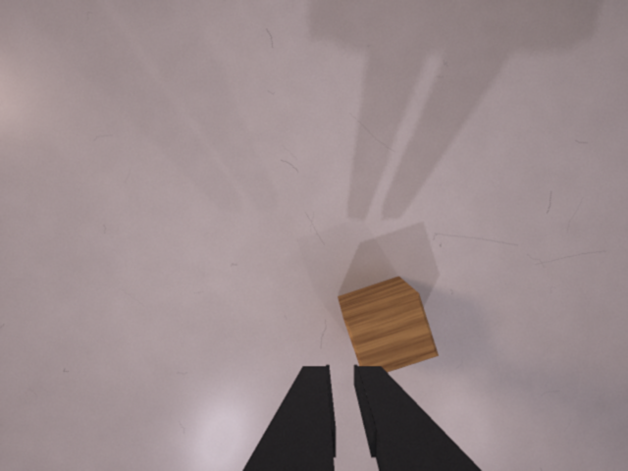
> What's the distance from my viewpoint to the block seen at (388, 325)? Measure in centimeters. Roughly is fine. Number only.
15
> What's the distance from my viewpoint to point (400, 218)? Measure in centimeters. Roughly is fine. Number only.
18
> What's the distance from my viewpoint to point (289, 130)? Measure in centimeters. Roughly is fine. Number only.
18
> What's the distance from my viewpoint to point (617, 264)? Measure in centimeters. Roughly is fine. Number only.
19
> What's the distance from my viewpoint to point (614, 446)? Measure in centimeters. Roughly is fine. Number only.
20
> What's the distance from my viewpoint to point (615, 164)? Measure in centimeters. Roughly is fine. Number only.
18
